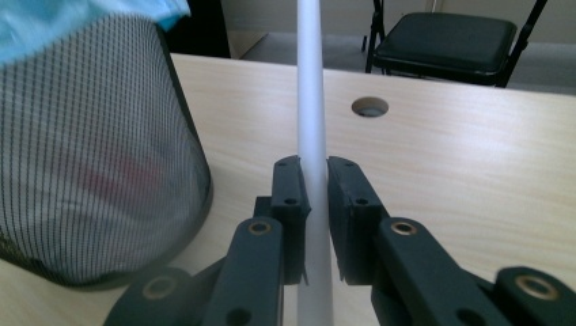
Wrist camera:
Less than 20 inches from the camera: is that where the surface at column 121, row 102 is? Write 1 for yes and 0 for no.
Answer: 1
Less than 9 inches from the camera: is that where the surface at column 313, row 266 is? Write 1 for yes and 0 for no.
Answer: 1
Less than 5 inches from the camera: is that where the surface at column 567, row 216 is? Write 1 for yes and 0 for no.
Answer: 0
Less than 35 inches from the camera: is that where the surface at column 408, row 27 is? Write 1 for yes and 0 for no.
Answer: 0
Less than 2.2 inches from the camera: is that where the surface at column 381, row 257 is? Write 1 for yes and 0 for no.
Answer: 0
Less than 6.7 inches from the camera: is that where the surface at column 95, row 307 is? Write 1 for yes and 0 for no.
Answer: 0
